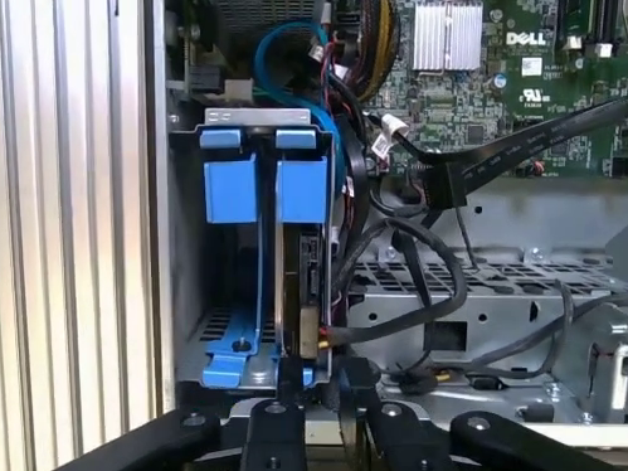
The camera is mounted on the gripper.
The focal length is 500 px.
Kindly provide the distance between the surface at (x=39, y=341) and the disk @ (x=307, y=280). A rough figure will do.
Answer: 26 centimeters
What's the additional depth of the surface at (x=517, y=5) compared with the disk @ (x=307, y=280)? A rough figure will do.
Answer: 11 centimeters
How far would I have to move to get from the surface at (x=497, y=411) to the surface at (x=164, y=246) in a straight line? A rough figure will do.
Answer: 18 centimeters
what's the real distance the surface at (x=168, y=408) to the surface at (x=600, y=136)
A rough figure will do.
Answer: 33 centimeters
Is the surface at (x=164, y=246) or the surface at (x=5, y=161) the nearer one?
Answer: the surface at (x=164, y=246)
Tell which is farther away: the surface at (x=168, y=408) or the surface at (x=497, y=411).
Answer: the surface at (x=497, y=411)
